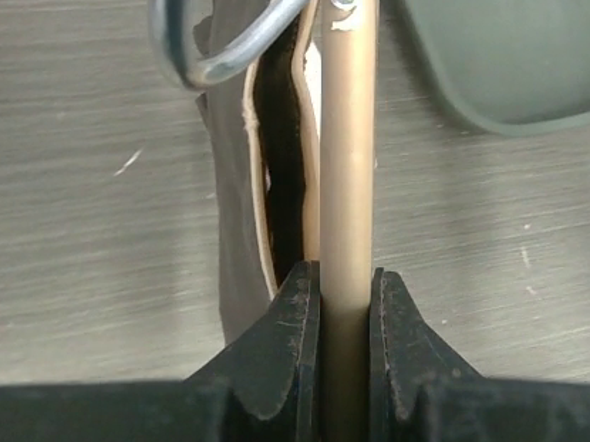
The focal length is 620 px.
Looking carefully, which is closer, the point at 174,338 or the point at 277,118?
the point at 277,118

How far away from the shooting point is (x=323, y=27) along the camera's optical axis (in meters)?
0.109

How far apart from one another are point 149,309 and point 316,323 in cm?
34.8

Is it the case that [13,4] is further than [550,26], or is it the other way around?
[550,26]

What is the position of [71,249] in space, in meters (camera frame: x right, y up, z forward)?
(-0.153, -0.019, 0.440)

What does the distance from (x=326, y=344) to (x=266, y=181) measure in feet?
0.142

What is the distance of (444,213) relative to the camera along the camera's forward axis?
47.5 centimetres

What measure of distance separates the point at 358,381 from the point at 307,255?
3.6 cm

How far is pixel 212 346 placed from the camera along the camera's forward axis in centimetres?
44.7

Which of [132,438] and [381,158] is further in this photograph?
[381,158]

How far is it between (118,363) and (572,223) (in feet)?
1.204

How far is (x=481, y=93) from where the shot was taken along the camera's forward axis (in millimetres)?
481

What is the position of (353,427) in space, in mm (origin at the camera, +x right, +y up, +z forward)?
(12, -41, 122)

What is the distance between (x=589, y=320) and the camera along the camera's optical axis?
1.594 feet

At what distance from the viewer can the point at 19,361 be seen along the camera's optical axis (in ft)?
1.414

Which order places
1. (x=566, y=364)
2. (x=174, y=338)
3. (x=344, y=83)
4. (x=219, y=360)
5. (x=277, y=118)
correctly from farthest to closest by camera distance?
1. (x=566, y=364)
2. (x=174, y=338)
3. (x=277, y=118)
4. (x=344, y=83)
5. (x=219, y=360)

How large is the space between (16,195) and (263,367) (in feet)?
1.308

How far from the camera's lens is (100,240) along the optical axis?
442 millimetres

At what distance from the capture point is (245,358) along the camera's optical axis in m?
0.090

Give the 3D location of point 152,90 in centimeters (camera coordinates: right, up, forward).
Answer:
(-10.2, 9.5, 45.3)

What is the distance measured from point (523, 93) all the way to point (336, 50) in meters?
0.426

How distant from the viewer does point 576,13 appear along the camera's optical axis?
49.9cm

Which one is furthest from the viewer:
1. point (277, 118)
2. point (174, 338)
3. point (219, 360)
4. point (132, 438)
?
point (174, 338)
